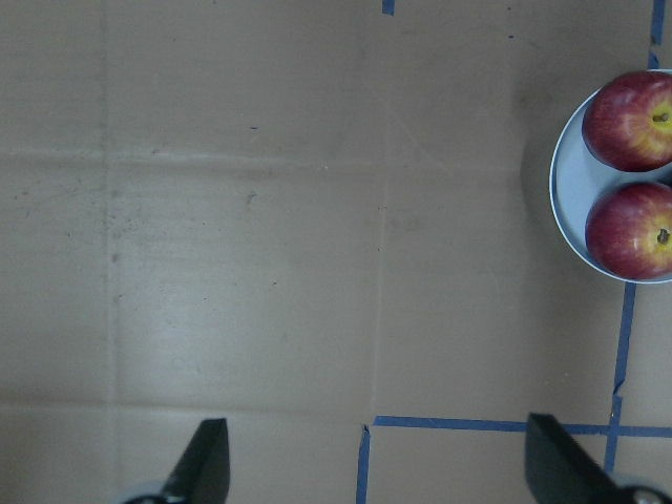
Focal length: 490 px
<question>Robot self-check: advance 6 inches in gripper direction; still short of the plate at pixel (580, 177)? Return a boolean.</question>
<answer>True</answer>
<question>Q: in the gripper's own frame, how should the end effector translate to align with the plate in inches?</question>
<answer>Move 7.9 inches right and 3.8 inches up.</answer>
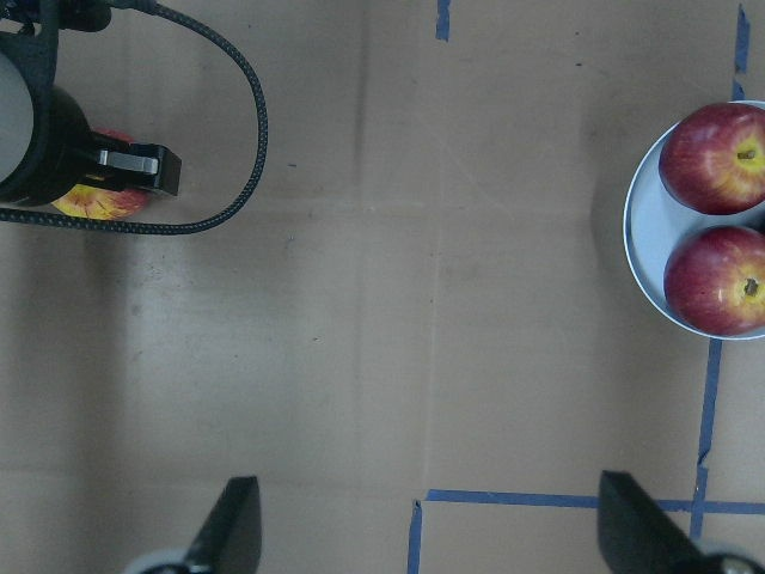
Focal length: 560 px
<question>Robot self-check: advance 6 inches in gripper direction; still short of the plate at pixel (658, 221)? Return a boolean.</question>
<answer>True</answer>
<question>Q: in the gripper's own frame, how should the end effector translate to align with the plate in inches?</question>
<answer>Move 7.9 inches right and 3.2 inches up.</answer>
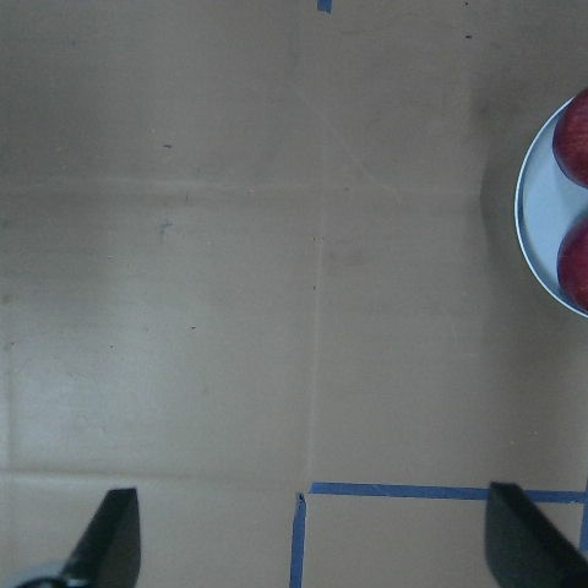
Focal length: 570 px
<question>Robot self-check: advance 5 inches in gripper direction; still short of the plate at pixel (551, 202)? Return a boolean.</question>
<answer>True</answer>
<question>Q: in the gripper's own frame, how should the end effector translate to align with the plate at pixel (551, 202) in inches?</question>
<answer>Move 7.9 inches right and 3.9 inches up.</answer>
